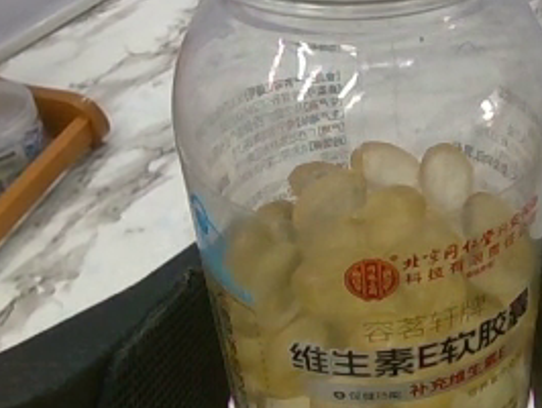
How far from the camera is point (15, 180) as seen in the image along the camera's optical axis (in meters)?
0.556

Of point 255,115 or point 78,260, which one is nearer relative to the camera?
point 255,115

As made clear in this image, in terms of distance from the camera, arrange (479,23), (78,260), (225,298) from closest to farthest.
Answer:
1. (479,23)
2. (225,298)
3. (78,260)

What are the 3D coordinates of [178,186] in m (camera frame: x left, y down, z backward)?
(0.059, -0.012, -0.543)

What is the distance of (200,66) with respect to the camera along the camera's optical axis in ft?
0.316

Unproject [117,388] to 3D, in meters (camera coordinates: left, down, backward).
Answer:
(0.015, 0.018, -0.086)

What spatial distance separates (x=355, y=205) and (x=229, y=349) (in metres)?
0.038

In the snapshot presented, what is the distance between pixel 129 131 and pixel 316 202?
51.7 centimetres

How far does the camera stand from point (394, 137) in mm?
89

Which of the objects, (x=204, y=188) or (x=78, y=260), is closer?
(x=204, y=188)

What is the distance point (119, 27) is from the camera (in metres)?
0.698

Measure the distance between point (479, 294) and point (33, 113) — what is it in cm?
49.6

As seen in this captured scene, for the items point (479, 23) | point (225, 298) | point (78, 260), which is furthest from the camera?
point (78, 260)

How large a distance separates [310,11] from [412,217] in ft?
0.086

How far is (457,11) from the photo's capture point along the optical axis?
86 mm

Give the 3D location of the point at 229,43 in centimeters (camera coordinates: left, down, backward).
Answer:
(0.5, -1.8, -9.2)

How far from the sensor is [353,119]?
89mm

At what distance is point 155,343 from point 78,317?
13mm

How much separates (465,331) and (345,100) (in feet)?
0.117

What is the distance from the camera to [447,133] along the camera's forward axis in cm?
8.9

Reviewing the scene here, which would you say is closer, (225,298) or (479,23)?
(479,23)

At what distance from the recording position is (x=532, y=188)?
99mm

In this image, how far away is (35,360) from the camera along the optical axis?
0.091 meters
